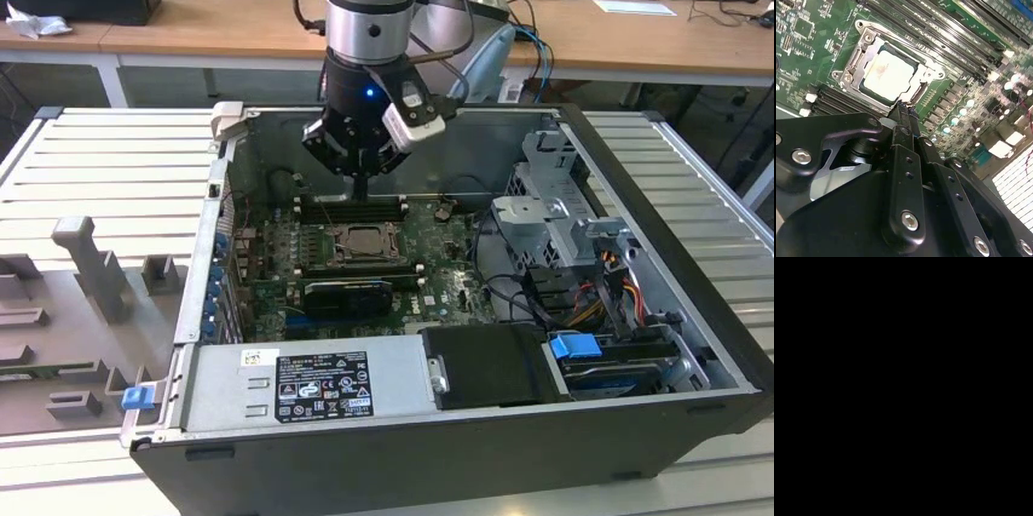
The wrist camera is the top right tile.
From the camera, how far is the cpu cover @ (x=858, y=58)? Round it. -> That's 20 centimetres.
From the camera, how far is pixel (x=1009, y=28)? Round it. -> That's 20 centimetres.
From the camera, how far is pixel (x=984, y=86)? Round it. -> That's 23 centimetres.
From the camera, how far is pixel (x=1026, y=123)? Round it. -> That's 24 centimetres.
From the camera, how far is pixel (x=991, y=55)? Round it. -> That's 21 centimetres.
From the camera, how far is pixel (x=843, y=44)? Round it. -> That's 20 centimetres.
